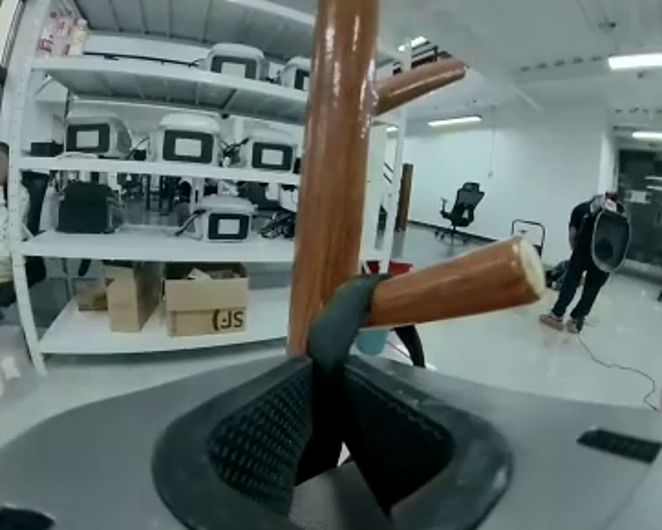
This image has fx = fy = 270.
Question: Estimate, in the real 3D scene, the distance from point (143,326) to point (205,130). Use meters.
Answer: About 1.04 meters

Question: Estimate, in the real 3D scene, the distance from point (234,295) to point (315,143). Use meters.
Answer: About 1.32 meters

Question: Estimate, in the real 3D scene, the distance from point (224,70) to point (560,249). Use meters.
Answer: About 4.97 meters

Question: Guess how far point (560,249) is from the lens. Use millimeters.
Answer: About 3687 millimeters

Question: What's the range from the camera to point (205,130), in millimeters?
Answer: About 1092 millimeters

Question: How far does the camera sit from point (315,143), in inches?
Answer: About 4 inches

